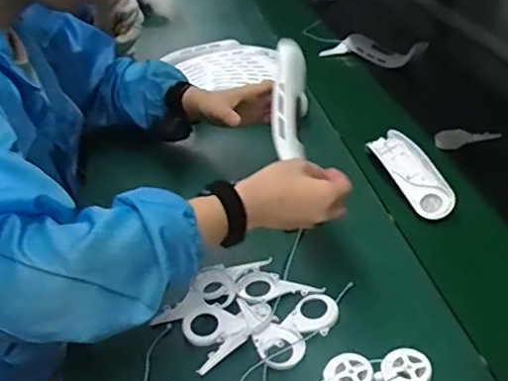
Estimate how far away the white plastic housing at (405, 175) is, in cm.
80.2
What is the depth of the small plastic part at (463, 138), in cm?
89.7
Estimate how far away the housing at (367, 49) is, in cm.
119.4
